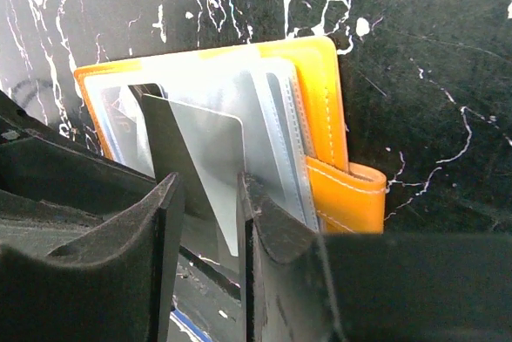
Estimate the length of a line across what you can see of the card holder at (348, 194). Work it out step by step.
Actual size: about 2.3 cm
Edges: (312, 194), (384, 196)
Size in pixels = sqrt((384 - 312)^2 + (196 - 194)^2) = 72 px
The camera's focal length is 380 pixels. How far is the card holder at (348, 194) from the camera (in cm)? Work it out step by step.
Depth = focal length * actual size / size in pixels = 380 * 2.3 / 72 = 12.1 cm
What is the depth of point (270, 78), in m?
0.126
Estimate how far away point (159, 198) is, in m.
0.113
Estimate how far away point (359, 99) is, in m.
0.115
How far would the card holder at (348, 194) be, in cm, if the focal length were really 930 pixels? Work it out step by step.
Depth = focal length * actual size / size in pixels = 930 * 2.3 / 72 = 29.7 cm
